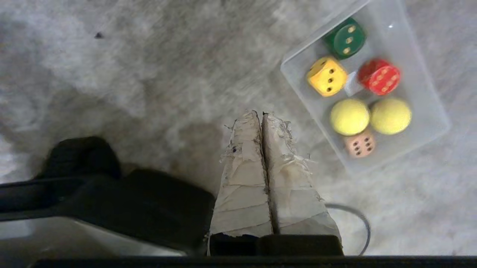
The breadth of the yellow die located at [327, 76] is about 0.052 m.
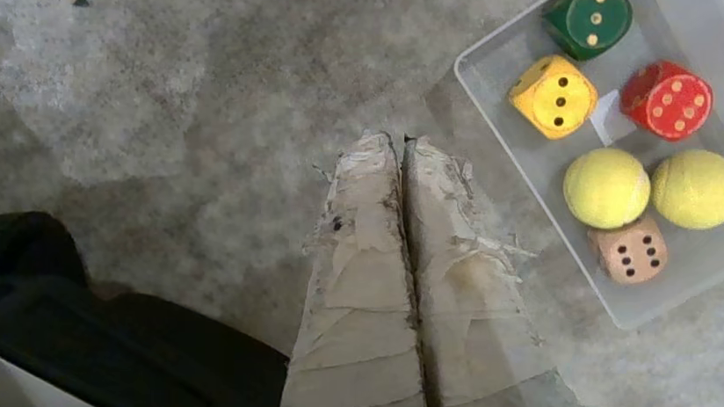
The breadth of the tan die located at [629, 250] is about 0.054 m.
